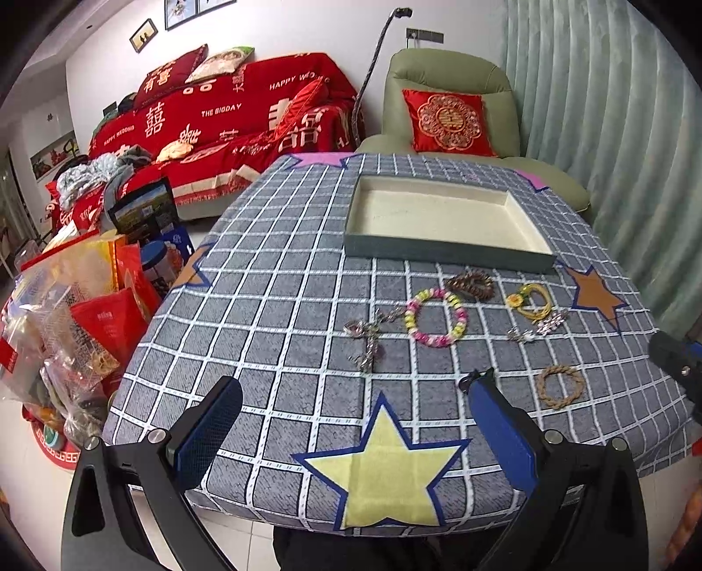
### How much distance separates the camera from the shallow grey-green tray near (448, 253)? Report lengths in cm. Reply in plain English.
The distance between the lens and the shallow grey-green tray near (448, 253) is 31.0 centimeters.

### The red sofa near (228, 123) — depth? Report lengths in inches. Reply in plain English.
The red sofa near (228, 123) appears at a camera distance of 52.7 inches.

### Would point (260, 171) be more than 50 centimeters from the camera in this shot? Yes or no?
yes

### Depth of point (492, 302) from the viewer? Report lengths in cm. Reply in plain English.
The camera sees point (492, 302) at a depth of 27.9 centimeters.

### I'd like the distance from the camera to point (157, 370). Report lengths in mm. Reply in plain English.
The estimated depth of point (157, 370) from the camera is 217 millimeters.

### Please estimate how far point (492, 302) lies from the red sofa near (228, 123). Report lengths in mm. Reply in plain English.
Measured in 3D, the distance from point (492, 302) to the red sofa near (228, 123) is 1835 millimeters.

